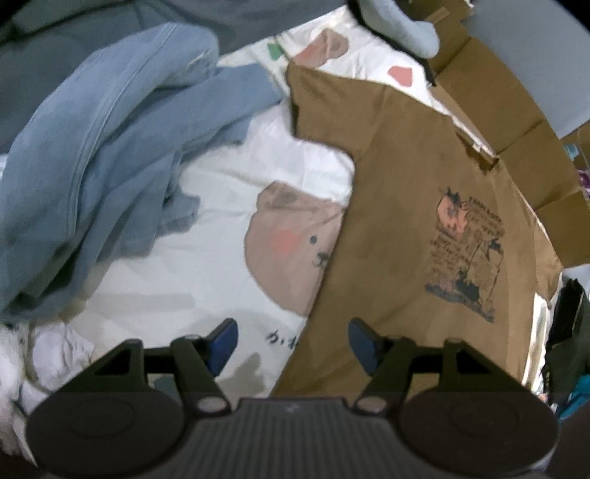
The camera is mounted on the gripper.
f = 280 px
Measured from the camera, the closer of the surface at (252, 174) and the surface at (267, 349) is the surface at (267, 349).
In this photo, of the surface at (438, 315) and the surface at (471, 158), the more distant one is the surface at (471, 158).
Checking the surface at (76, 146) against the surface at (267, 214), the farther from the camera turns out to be the surface at (267, 214).
